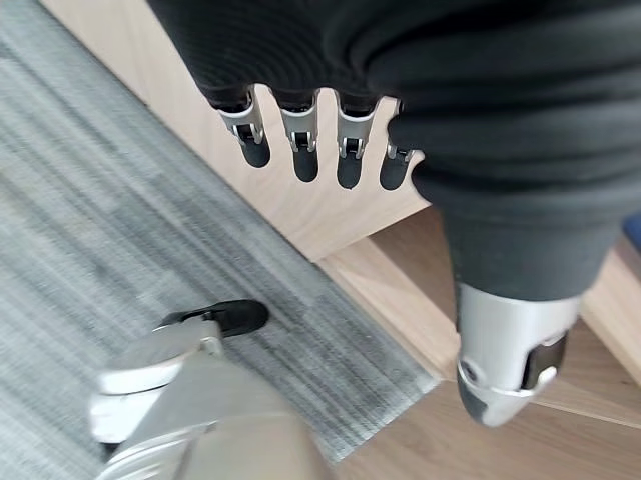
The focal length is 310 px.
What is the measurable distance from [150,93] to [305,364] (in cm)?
55.4

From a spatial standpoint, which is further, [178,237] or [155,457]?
[178,237]

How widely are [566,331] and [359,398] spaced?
0.65 m

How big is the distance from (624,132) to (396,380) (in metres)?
0.72

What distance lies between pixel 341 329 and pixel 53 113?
660 millimetres

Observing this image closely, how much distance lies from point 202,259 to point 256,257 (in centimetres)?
10.0

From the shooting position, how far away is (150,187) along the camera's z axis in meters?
0.58

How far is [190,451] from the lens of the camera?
155mm

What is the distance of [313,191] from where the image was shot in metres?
0.44

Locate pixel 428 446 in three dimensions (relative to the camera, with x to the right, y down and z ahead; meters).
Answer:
(0.195, 0.372, 0.615)

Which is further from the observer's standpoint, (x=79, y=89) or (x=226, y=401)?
(x=79, y=89)

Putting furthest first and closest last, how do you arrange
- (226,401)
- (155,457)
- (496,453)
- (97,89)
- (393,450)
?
(393,450) → (97,89) → (496,453) → (226,401) → (155,457)

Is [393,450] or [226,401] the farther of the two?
[393,450]

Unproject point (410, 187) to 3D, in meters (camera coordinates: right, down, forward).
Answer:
(0.082, -0.070, 0.313)

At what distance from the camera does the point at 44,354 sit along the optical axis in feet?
1.62

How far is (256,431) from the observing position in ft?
0.55

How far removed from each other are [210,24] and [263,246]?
0.58 metres

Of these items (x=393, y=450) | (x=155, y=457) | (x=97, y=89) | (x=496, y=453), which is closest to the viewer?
(x=155, y=457)

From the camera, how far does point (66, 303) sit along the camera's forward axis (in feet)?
1.68

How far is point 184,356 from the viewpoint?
11.84 inches

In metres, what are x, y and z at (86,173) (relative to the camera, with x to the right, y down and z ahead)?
(-0.422, -0.146, 0.547)

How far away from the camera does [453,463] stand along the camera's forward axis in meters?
0.55

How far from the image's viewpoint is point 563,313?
0.204 ft
